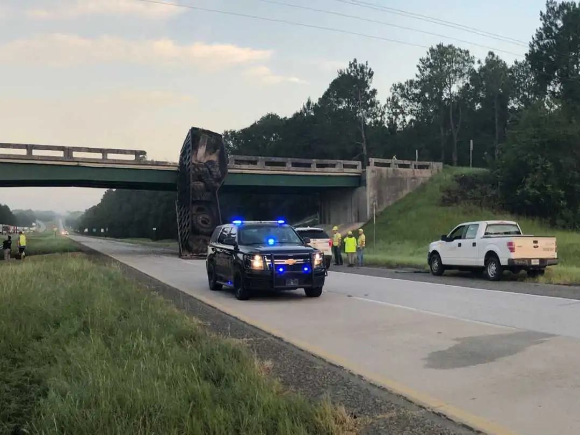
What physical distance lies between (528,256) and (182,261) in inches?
822

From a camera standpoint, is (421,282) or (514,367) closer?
(514,367)

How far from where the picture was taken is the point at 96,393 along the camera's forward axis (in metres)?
5.18

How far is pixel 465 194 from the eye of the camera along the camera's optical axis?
4993 centimetres

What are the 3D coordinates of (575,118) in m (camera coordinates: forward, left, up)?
(54.01, -25.39, 8.80)

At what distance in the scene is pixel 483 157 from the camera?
254 feet

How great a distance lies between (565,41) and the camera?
61350 millimetres

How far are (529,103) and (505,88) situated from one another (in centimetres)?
489

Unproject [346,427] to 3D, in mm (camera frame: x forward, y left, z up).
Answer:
(4895, -459, -1709)

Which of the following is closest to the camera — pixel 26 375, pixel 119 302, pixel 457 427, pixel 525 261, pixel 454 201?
pixel 457 427

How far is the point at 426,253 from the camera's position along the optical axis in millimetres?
34606

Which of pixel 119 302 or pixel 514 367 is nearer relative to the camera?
pixel 514 367

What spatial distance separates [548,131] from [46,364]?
4701cm

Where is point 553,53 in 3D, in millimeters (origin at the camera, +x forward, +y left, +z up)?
(62933, -27328, 16941)

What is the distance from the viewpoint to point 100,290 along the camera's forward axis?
40.4ft

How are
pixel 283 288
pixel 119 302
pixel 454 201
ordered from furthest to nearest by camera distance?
1. pixel 454 201
2. pixel 283 288
3. pixel 119 302

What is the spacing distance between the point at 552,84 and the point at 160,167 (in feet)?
152

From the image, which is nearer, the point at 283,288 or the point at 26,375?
the point at 26,375

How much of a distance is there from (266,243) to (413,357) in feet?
25.3

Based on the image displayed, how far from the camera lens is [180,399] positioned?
16.7ft

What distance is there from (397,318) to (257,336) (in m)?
3.07

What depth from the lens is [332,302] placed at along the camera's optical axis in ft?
45.8

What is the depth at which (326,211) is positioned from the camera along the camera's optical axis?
56.3m
